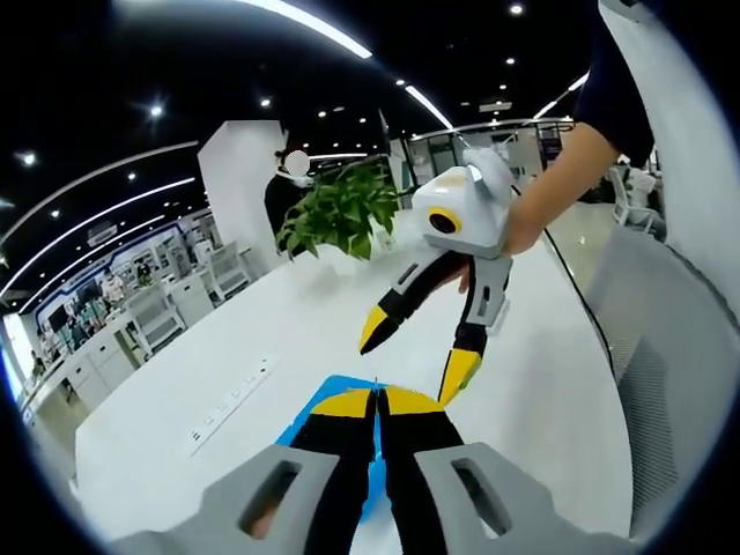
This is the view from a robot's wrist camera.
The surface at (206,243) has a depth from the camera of 111.4 inches.
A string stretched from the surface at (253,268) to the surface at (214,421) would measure 111.5 inches.
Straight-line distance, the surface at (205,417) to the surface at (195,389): 4.8 inches.
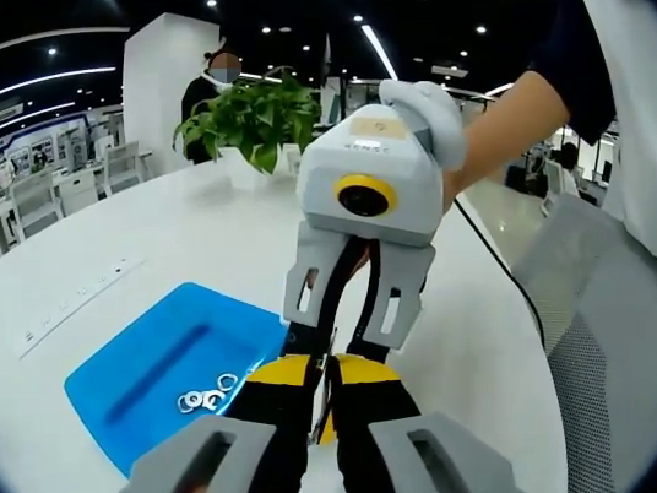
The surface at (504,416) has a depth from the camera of 5.7 inches.
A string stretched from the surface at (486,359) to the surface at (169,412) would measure 11.3 inches.
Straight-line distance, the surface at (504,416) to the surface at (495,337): 4.0 inches.
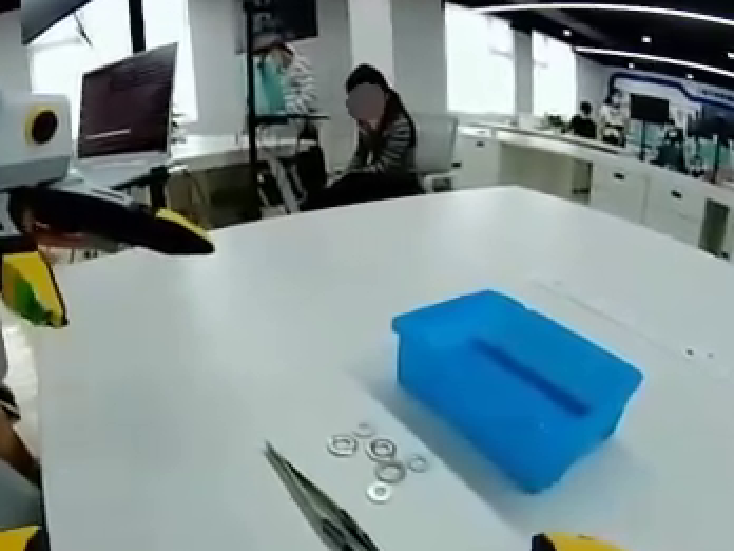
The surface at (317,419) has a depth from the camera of 12.0 inches.
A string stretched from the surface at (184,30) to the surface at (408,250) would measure 169.4 inches.
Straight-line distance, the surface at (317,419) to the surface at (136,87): 31.3 inches.
